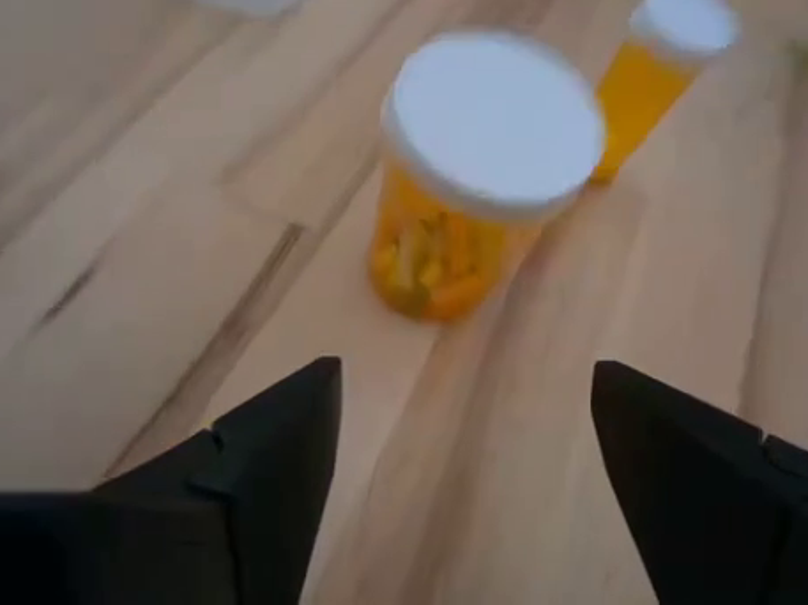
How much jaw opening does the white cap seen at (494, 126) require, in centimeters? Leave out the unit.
4.6

